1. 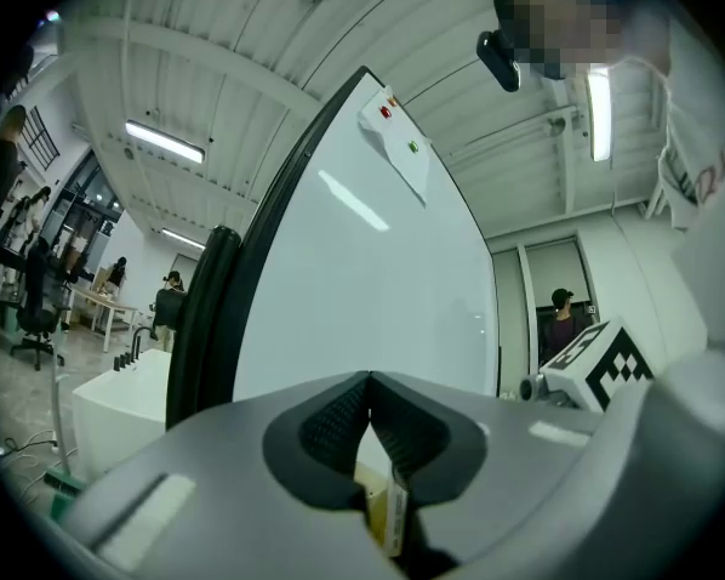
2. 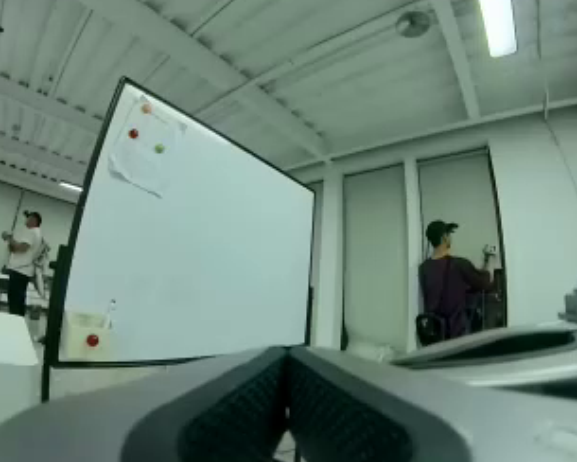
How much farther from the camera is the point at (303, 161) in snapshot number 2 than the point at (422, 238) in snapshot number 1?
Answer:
289 cm
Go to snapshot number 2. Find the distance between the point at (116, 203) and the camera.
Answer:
74 cm
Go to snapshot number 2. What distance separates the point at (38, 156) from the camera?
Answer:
344 cm
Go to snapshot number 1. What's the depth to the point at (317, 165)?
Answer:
16 cm
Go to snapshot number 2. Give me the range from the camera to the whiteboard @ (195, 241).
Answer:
96 cm
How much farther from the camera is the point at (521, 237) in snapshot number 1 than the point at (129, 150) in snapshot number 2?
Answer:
108 cm
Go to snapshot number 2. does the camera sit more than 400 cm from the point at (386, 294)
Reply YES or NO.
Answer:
NO
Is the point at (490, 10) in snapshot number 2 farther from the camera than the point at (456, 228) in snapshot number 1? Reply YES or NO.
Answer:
YES
